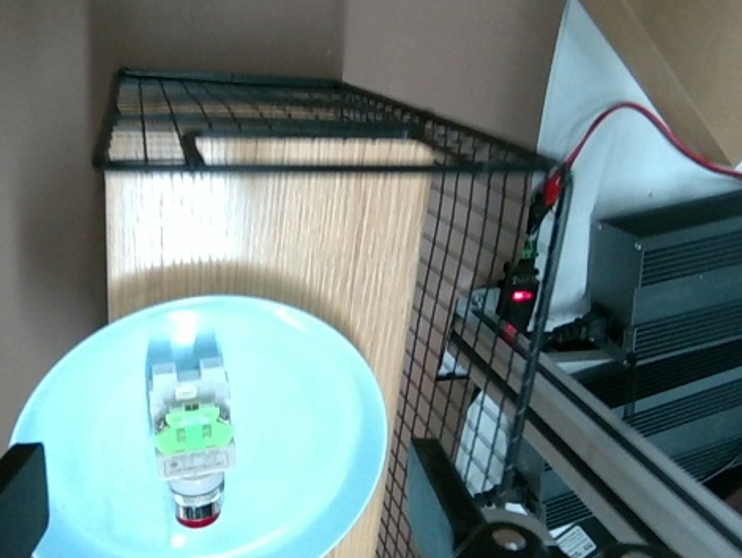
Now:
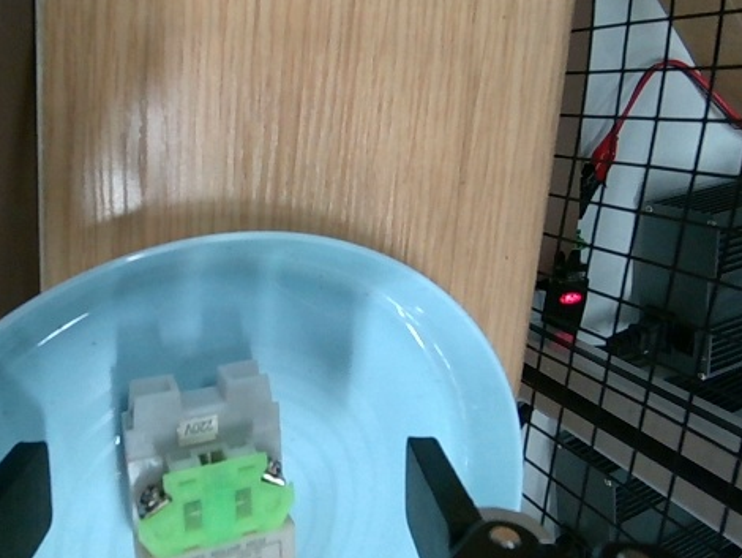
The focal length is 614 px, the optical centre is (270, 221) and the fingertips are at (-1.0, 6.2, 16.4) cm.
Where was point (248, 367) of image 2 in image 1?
[215, 362]
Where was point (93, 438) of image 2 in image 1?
[135, 391]
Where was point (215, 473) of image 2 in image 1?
[192, 415]
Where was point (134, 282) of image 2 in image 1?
[156, 316]
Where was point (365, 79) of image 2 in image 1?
[290, 202]
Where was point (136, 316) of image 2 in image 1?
[158, 333]
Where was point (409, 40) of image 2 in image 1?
[318, 179]
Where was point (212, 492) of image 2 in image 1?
[190, 425]
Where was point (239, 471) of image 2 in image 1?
[204, 416]
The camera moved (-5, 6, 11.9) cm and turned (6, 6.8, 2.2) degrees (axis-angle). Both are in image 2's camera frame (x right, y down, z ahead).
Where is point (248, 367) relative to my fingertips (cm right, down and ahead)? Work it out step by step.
In image 1: (215, 362)
Lens distortion: small
Corrected for the turn = (215, 362) rotated by (-6, -6.8, -2.2) degrees = (145, 438)
Shift in x = 145 - 248 = -103 px
Pixels from centre = 145 - 270 = -125 px
Depth = (focal length * move right - pixels from centre * move ahead) / shift = (614 * (-5) - (-125) * 11.9) / (-103) = (-3070 - (-1487.5)) / (-103) = -1582.5 / (-103) = 15.4 cm
Right of the camera = (x - centre x) * depth / focal length = (248 - 270) * 15.4 / 614 = -0.6 cm
Down from the camera = (y - centre y) * depth / focal length = (367 - 221) * 15.4 / 614 = 3.7 cm
Offset = (right, down, depth) - fingertips = (-0.6, 3.7, 15.4) - (-1.0, 6.2, 16.4) = (0.4, -2.5, -1.0) cm
Would closing now pinch that exact spot? no
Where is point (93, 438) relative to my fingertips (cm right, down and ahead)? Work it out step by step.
In image 1: (135, 391)
Lens distortion: small
Corrected for the turn = (135, 391) rotated by (-6, -6.8, -2.2) degrees = (58, 477)
Shift in y = 477 - 438 = 39 px
Pixels from centre = 477 - 221 = 256 px
Depth = (focal length * move down - pixels from centre * move ahead) / shift = (614 * 6 - 256 * 11.9) / 39 = (3684 - 3046.4) / 39 = 637.6 / 39 = 16.3 cm
Right of the camera = (x - centre x) * depth / focal length = (93 - 270) * 16.3 / 614 = -4.7 cm
Down from the camera = (y - centre y) * depth / focal length = (438 - 221) * 16.3 / 614 = 5.8 cm
Offset = (right, down, depth) - fingertips = (-4.7, 5.8, 16.3) - (-1.0, 6.2, 16.4) = (-3.7, -0.4, -0.1) cm
Would closing now pinch that exact spot? maybe
